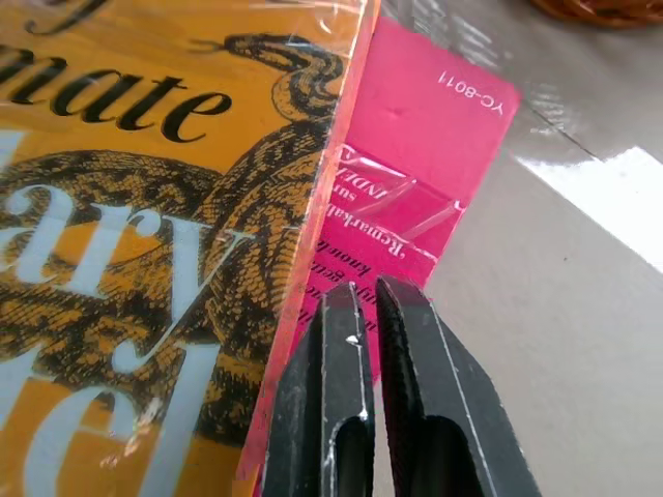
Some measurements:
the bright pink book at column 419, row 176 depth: 13 cm
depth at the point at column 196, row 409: 8 cm
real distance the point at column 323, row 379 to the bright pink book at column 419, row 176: 8 cm
